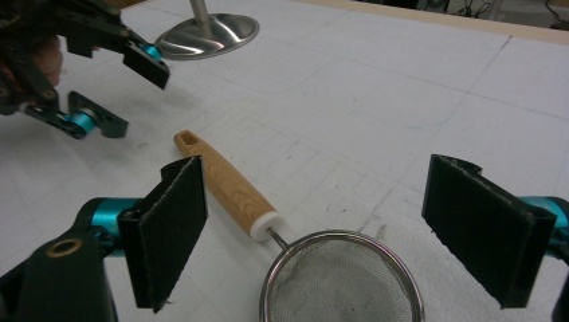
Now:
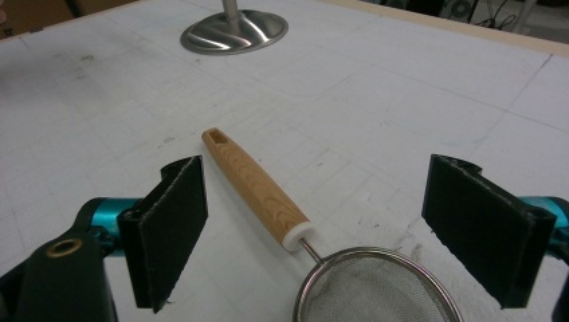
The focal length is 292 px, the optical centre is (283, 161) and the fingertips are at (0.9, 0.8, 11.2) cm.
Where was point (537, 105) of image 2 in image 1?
[497, 85]
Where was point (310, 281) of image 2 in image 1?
[277, 266]
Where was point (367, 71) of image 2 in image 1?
[335, 65]
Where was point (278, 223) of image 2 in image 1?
[245, 214]
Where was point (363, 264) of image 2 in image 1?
[328, 248]
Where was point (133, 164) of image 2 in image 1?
[107, 171]
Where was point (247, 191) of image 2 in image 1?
[216, 187]
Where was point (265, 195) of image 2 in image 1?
[232, 189]
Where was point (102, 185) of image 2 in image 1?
[77, 193]
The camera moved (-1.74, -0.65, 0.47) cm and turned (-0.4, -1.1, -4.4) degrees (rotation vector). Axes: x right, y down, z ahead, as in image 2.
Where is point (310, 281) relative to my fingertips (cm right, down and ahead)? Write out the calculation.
Same point in image 1: (277, 266)
Lens distortion: small
Without the rotation = (277, 266) rotated by (0.4, 1.1, 4.4) degrees = (275, 263)
Parallax in x = 275 - 310 = -35 px
Pixels from centre = 275 - 283 = -8 px
Depth = (focal length · move right - pixels from centre · move ahead) / parallax = (292 · (-1.74) - (-8) · 0.47) / (-35) = (-508.08 - (-3.76)) / (-35) = -504.32 / (-35) = 14.4 cm
Right of the camera = (x - centre x) · depth / focal length = (310 - 283) · 14.4 / 292 = 1.3 cm
Down from the camera = (y - centre y) · depth / focal length = (281 - 161) · 14.4 / 292 = 5.9 cm
From the fingertips = (right, down, depth) - fingertips = (1.3, 5.9, 14.4) - (0.9, 0.8, 11.2) = (0.4, 5.1, 3.2) cm
Would the fingertips close on that exact spot? no
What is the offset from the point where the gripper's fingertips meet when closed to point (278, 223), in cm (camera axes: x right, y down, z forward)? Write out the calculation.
Same point in image 1: (245, 214)
Lens distortion: small
Without the rotation = (245, 214) rotated by (0.4, 1.1, 4.4) degrees = (247, 209)
Parallax in x = 247 - 278 = -31 px
Pixels from centre = 247 - 283 = -36 px
Depth = (focal length · move right - pixels from centre · move ahead) / parallax = (292 · (-1.74) - (-36) · 0.47) / (-31) = (-508.08 - (-16.92)) / (-31) = -491.16 / (-31) = 15.8 cm
Right of the camera = (x - centre x) · depth / focal length = (278 - 283) · 15.8 / 292 = -0.3 cm
Down from the camera = (y - centre y) · depth / focal length = (223 - 161) · 15.8 / 292 = 3.4 cm
From the fingertips = (right, down, depth) - fingertips = (-0.3, 3.4, 15.8) - (0.9, 0.8, 11.2) = (-1.2, 2.6, 4.6) cm
Would the fingertips close on that exact spot? no
